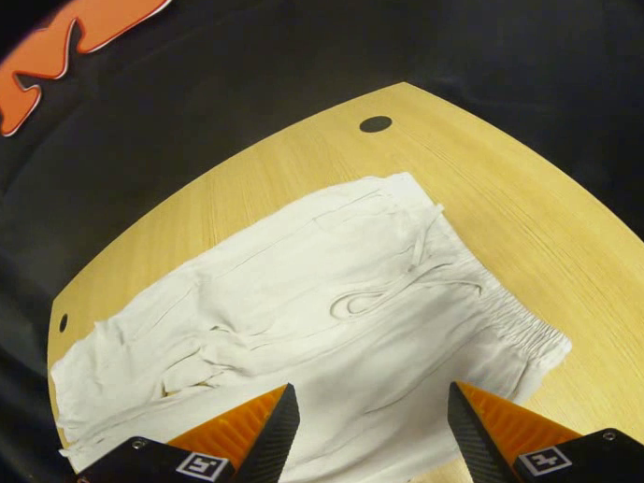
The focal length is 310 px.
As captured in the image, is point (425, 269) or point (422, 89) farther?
point (422, 89)

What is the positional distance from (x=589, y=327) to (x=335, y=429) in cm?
24.6

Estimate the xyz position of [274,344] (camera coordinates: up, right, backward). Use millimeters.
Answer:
(-111, -49, -270)

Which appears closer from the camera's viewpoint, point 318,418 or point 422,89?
point 318,418

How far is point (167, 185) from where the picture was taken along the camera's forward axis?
536mm

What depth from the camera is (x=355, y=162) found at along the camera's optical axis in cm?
41.8

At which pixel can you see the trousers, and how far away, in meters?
(288, 332), 0.273 meters

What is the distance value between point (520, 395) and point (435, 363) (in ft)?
0.26

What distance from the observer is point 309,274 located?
311mm

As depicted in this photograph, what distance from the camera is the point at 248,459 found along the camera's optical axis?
0.07 meters

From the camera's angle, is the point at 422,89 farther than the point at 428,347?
Yes

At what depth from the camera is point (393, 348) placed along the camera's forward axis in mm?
225

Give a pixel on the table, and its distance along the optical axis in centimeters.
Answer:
(587, 266), 20.8 centimeters

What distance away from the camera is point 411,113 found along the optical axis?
0.46 m

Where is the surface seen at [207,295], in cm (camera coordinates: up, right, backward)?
(-7.1, -14.1, -34.0)

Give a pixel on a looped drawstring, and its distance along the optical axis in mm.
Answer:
(372, 299), 264 mm

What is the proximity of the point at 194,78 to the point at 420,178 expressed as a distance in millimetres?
388

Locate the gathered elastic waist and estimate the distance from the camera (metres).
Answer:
(522, 336), 0.195 metres

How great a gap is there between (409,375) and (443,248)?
0.466 ft

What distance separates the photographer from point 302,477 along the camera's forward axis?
171 mm

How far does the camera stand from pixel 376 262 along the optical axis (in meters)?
0.29
